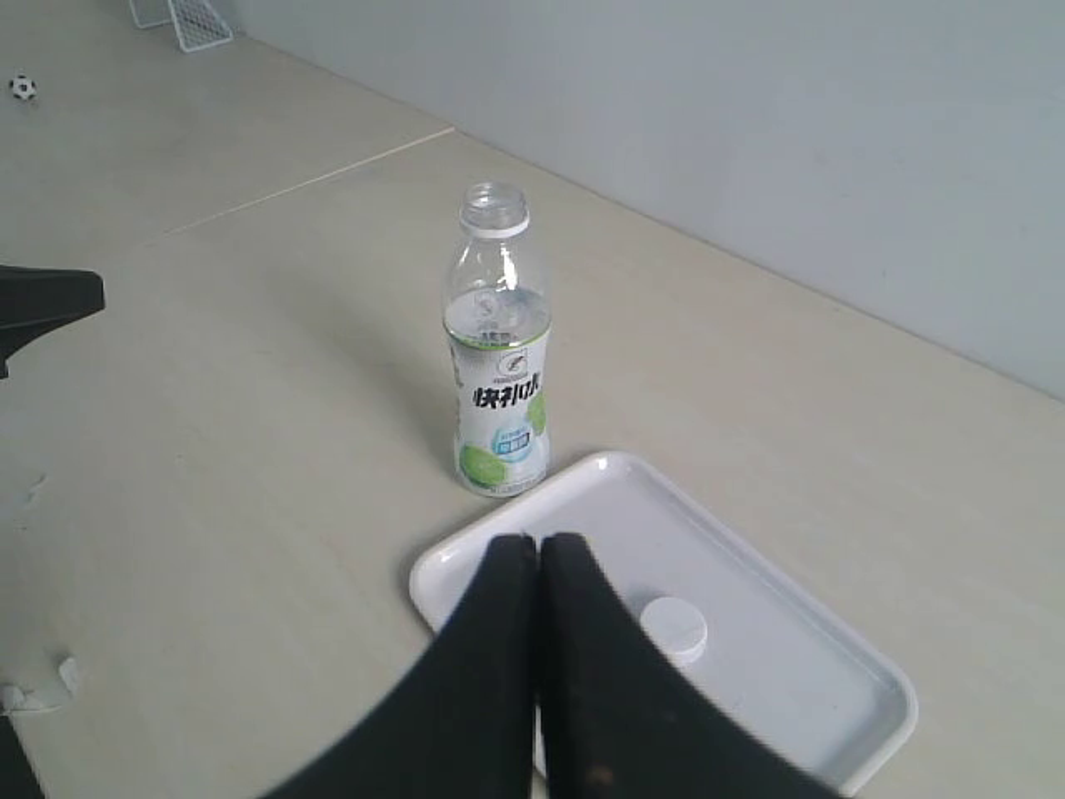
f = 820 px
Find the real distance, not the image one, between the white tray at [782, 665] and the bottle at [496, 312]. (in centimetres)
Somewhere around 25.8 cm.
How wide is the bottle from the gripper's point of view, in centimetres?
Maybe 5.5 cm.
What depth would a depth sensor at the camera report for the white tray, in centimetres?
Around 47.0 cm.
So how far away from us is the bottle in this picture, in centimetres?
44.9 cm from the camera.
